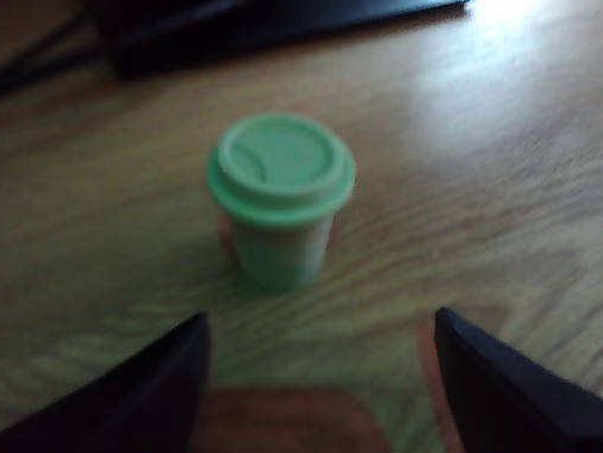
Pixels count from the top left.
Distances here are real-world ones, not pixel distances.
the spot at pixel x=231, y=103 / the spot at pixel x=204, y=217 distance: 0.06 m.
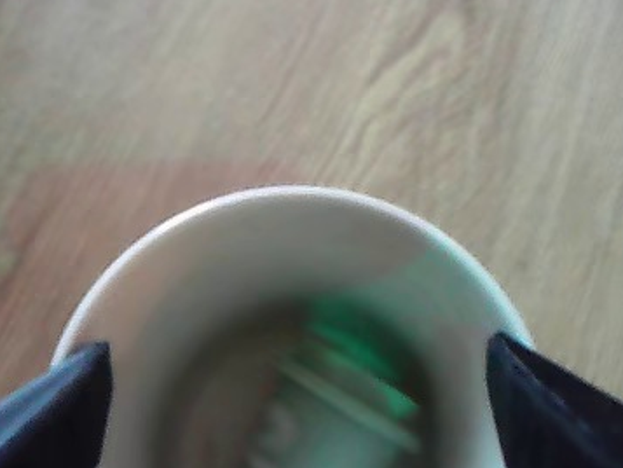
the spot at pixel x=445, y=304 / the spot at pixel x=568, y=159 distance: 0.10 m.
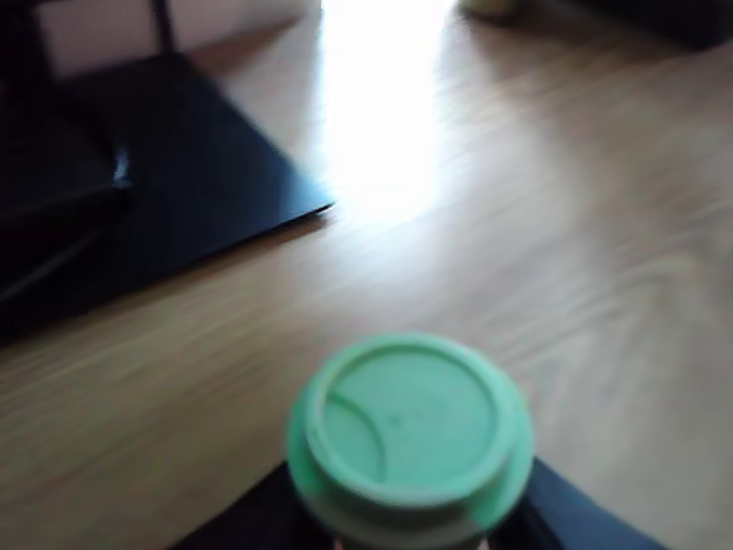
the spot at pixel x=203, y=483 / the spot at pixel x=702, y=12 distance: 0.43 m.
